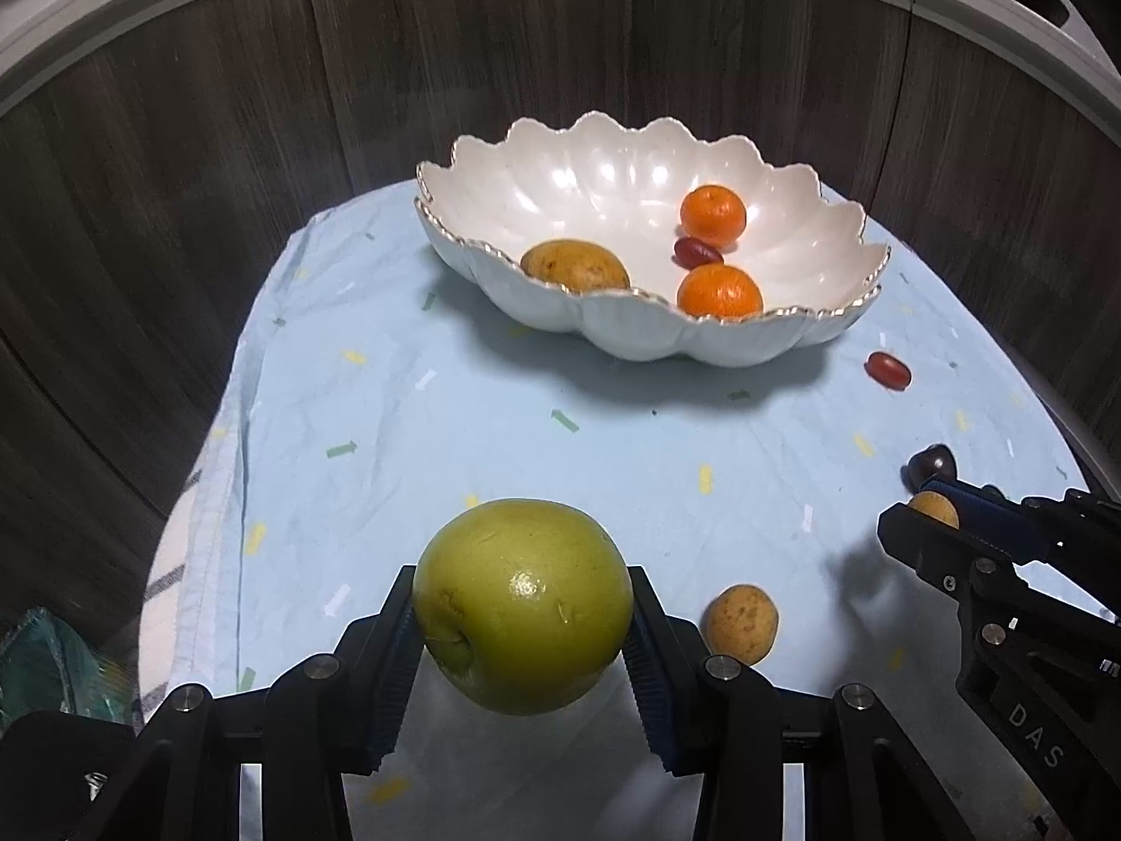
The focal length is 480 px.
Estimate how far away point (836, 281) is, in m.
0.220
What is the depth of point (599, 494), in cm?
18.7
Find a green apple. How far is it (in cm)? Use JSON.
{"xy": [524, 595], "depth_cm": 8.1}
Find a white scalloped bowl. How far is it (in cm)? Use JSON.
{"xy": [610, 184], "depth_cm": 32.4}
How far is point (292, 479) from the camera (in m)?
0.194
